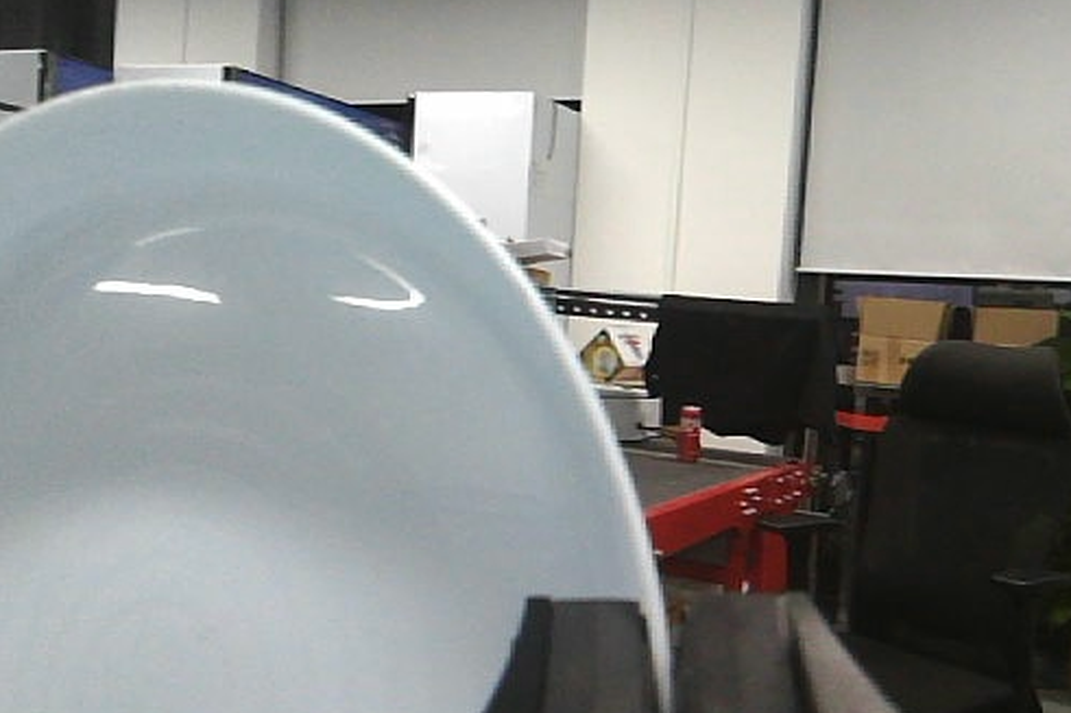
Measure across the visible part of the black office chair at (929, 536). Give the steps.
Physical span ≈ 40.2 cm
Edges: (855, 524), (1049, 556)
Apparent span = √((1049 − 855)² + (556 − 524)²) = 197 px
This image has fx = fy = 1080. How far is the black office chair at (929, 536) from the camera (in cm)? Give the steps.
Depth = focal length × physical span ÷ apparent span = 1080 × 40.2 ÷ 197 = 220.4 cm
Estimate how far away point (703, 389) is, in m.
2.609
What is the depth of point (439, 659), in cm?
15.7
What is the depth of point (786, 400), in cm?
250.8
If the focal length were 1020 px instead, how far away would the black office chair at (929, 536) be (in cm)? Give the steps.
Depth = focal length × physical span ÷ apparent span = 1020 × 40.2 ÷ 197 = 208.1 cm
